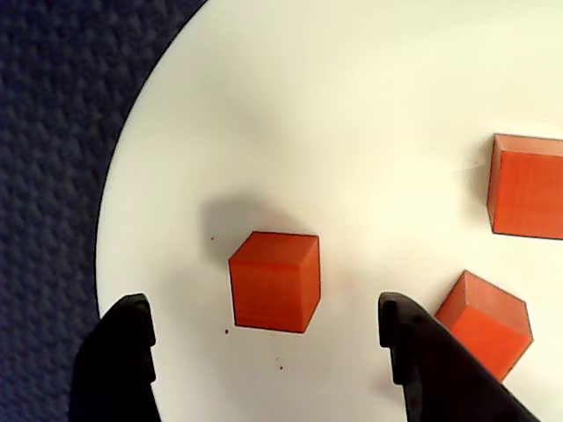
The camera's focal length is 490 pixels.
Depth to pixel 449,139, please.
A. 20.9 centimeters
B. 35.2 centimeters
C. 12.4 centimeters
Answer: C
Tell me the distance between the camera and pixel 388,214.
A. 3.0 centimeters
B. 13.6 centimeters
C. 6.3 centimeters
D. 29.0 centimeters
Answer: B
I'd like the distance from the camera to pixel 359,260.
A. 28.5 centimeters
B. 14.2 centimeters
C. 7.1 centimeters
D. 56.9 centimeters
Answer: B
What's the camera's distance to pixel 426,34?
A. 11.5 centimeters
B. 19.9 centimeters
Answer: A
the depth at pixel 265,271?
A. 12.6 centimeters
B. 40.3 centimeters
C. 27.3 centimeters
D. 18.5 centimeters
Answer: A
What's the range from the camera to pixel 240,265?
A. 6.8 centimeters
B. 12.7 centimeters
C. 23.9 centimeters
Answer: B
